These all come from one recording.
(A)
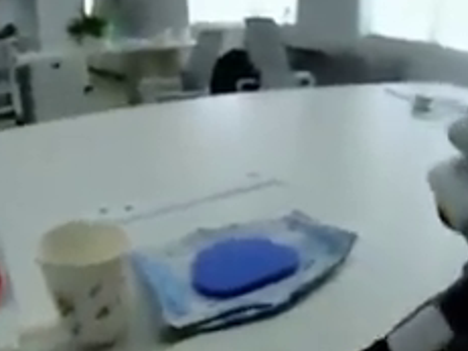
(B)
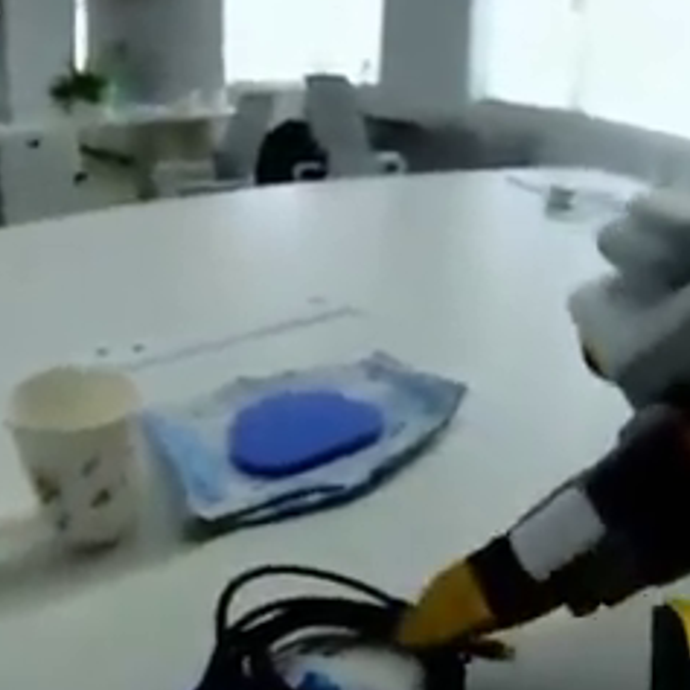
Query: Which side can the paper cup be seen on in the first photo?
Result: left
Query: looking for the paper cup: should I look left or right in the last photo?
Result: left
